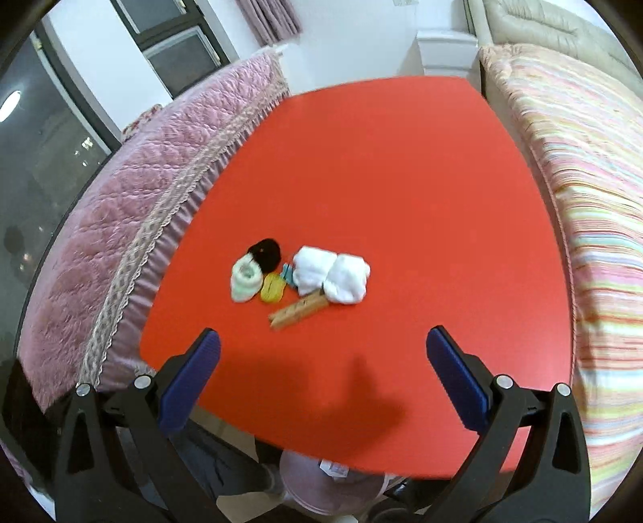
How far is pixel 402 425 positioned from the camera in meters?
0.152

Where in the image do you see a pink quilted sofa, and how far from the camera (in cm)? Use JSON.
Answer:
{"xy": [141, 193], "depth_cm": 33.0}

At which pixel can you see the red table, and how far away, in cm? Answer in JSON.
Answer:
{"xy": [402, 181], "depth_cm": 28.2}

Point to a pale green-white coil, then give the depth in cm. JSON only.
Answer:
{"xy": [244, 280], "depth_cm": 24.1}

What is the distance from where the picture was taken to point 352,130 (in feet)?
1.258

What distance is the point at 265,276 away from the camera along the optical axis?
10.31 inches

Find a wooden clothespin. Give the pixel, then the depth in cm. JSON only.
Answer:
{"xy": [299, 312], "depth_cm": 22.4}

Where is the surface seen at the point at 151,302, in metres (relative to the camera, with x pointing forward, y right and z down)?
(0.382, -0.319, 0.077)

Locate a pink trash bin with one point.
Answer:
[330,483]

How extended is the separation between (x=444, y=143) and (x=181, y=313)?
1.439 feet

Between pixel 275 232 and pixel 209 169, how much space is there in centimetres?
27.6

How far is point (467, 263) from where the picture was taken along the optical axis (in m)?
0.203

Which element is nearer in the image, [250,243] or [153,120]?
[250,243]

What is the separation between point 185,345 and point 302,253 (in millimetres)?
192

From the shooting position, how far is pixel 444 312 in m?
0.188

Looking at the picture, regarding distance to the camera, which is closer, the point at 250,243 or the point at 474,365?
the point at 474,365

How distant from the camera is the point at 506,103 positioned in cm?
51.1

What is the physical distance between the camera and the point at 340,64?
4.667ft

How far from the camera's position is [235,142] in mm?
496

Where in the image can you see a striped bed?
[595,201]

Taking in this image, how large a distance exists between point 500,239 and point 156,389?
28.0 centimetres

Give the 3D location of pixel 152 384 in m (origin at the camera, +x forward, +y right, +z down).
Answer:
(0.061, -0.057, 0.041)

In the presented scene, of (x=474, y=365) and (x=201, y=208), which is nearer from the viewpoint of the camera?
(x=474, y=365)
